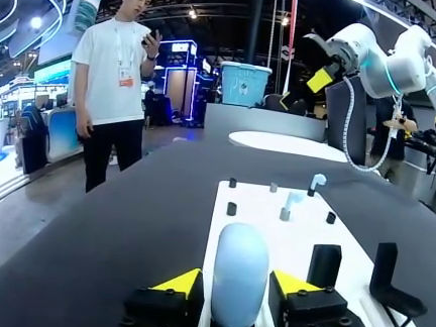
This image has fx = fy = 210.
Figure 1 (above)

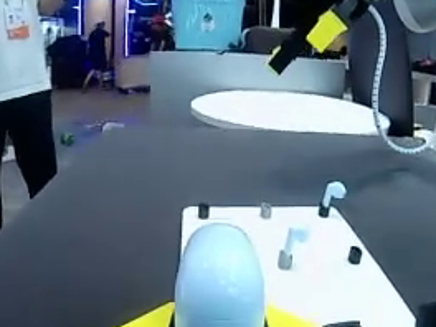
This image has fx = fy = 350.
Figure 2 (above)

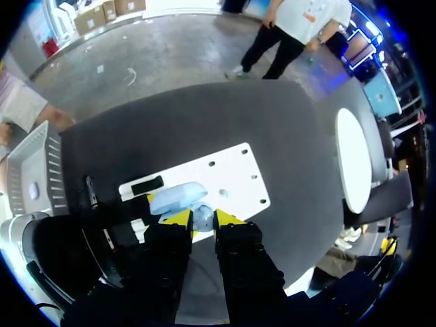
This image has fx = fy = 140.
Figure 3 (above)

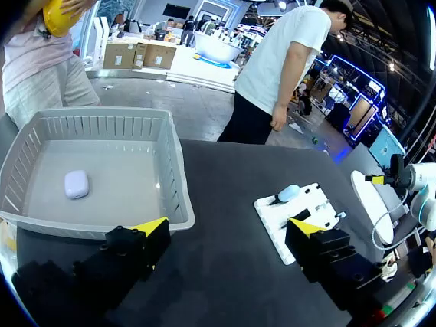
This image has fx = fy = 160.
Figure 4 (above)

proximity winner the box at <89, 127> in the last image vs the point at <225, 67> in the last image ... The box at <89, 127> in the last image
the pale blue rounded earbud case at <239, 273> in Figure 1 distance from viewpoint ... 7.1 centimeters
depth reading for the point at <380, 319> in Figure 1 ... 8.0 centimeters
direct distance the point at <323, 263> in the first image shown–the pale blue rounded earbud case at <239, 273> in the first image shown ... 6.7 centimeters
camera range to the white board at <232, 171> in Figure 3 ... 29.8 centimeters
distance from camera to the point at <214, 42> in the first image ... 541.9 centimeters
